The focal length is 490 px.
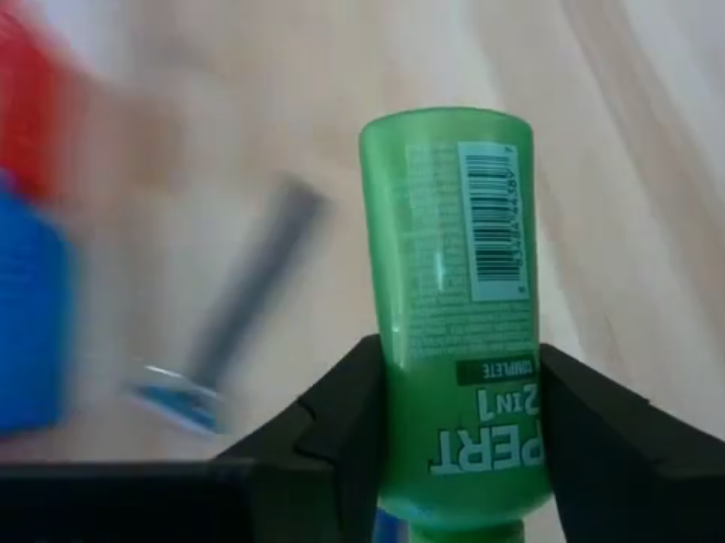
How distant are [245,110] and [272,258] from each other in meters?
0.079

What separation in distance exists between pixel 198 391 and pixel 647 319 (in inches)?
7.03

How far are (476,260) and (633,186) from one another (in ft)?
0.460

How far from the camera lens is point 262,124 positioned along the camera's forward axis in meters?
0.241

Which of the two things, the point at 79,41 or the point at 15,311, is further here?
the point at 79,41

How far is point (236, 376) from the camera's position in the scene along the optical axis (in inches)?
8.09

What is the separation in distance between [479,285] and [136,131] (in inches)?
9.17

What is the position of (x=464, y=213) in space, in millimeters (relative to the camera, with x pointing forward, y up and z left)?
(86, 10, -18)

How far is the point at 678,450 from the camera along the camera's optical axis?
2.24 inches

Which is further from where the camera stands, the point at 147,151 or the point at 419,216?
the point at 147,151

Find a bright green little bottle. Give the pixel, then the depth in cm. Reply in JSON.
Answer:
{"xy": [446, 258], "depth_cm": 8.5}

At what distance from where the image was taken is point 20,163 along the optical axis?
257 millimetres

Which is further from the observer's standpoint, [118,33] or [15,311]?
[118,33]

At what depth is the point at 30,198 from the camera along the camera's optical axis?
0.830 feet

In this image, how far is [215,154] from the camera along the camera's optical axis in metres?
0.243

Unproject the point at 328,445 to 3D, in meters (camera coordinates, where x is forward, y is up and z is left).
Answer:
(0.063, -0.022, 0.004)

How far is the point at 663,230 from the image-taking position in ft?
0.588

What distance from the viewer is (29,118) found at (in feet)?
0.882
